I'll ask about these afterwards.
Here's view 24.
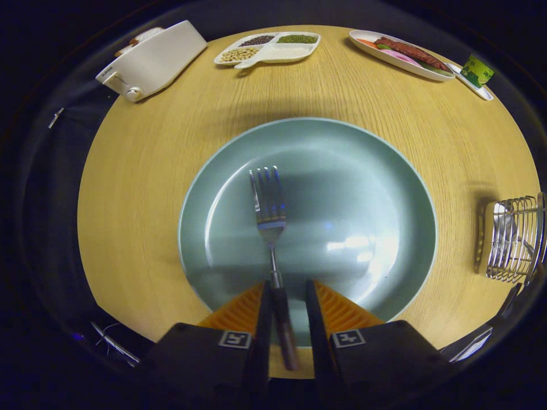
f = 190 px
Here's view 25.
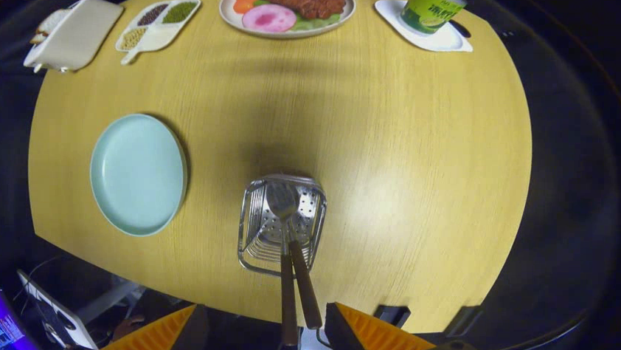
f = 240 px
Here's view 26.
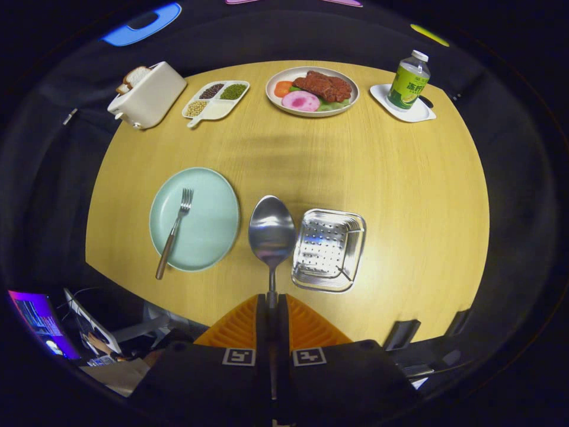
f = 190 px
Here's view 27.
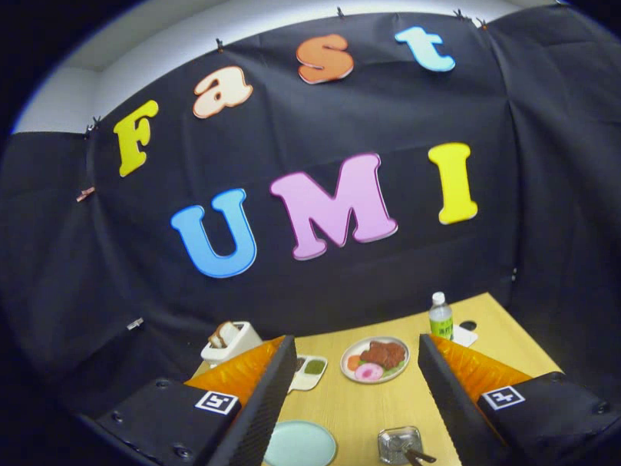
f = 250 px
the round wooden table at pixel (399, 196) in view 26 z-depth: 29.0 cm
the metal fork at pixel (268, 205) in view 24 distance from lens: 15.1 cm
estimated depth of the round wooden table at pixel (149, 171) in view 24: 19.4 cm
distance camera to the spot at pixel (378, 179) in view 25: 30.0 cm
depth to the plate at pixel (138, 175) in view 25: 30.6 cm
